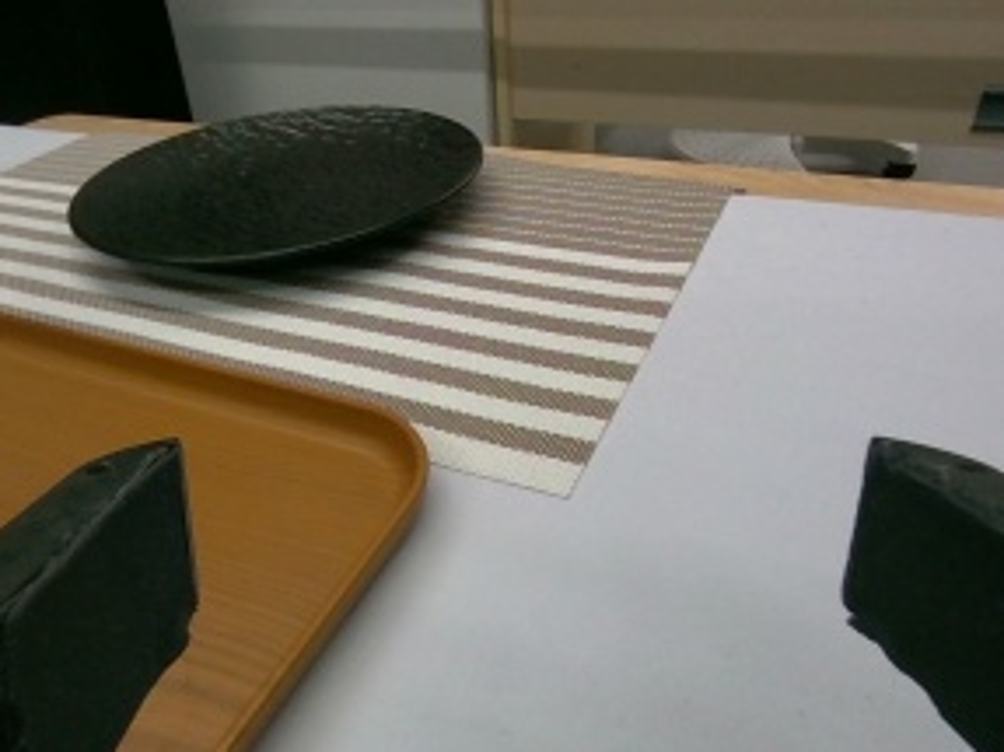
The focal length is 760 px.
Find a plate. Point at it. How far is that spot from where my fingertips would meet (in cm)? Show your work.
Where the fingertips would meet: at (513, 463), depth ~ 11.2 cm
Plate: at (281, 183), depth ~ 41.0 cm
Ahead = object depth - fingertip depth = 41.0 - 11.2 = 29.8 cm
Right of the fingertips ~ -10.1 cm
Down from the fingertips ~ -13.3 cm
Straight-line distance = sqrt(ahead**2 + right**2 + down**2) = sqrt(29.8**2 + (-10.1)**2 + (-13.3)**2) = 34.2 cm
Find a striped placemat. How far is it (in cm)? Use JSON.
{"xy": [477, 323], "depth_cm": 29.6}
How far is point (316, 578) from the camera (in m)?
0.196
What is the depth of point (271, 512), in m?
0.217
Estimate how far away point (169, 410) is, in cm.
26.0
